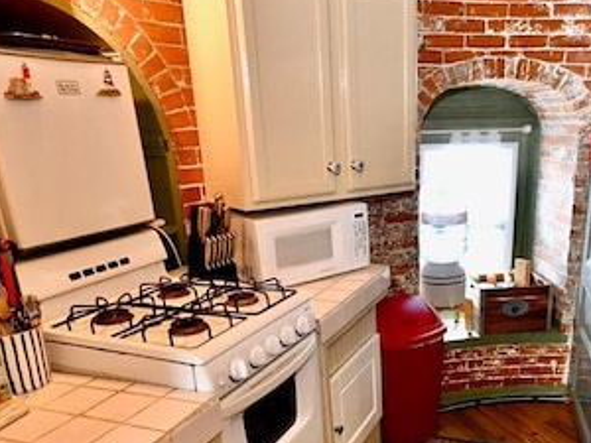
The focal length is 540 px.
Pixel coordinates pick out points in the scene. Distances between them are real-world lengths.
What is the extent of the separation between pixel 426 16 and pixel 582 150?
1091 mm

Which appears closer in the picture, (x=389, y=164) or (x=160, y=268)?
(x=160, y=268)

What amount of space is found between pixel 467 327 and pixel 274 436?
6.60ft

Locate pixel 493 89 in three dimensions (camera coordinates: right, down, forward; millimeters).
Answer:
(1206, -786, 3210)

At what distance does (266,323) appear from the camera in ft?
5.12

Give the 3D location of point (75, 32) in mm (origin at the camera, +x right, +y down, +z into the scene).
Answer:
(-714, -624, 2154)

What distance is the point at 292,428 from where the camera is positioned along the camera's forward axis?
1.70 metres

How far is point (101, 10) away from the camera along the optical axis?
2.07 metres

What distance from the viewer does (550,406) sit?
295cm

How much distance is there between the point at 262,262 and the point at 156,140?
61 centimetres

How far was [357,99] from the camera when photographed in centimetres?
234

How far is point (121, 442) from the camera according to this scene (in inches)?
46.1

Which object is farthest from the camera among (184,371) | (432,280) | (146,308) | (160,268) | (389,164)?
(432,280)

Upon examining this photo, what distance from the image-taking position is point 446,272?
11.1 ft

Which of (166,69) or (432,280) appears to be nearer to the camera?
(166,69)

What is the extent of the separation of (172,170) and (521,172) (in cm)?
216

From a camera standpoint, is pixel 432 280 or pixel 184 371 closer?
pixel 184 371

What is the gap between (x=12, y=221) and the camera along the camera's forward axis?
164 cm

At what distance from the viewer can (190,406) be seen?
129cm

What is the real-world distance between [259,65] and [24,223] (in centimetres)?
92

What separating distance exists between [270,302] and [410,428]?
4.42 feet

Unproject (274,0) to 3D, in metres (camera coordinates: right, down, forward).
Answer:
(-0.04, -0.76, 2.08)

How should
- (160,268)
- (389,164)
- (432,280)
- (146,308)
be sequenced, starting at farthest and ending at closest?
(432,280) > (389,164) > (160,268) > (146,308)
